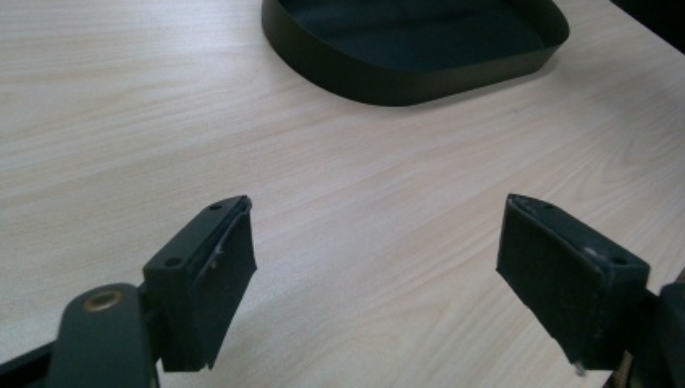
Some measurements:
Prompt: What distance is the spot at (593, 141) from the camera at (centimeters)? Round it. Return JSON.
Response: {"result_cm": 28}

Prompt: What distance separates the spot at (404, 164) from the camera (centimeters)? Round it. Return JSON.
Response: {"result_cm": 21}

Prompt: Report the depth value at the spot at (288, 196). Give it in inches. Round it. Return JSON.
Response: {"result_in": 7}

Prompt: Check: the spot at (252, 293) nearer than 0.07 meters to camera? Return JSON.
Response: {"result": false}

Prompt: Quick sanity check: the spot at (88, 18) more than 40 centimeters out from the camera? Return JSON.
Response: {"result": false}

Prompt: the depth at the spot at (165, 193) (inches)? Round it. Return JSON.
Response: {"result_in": 6}

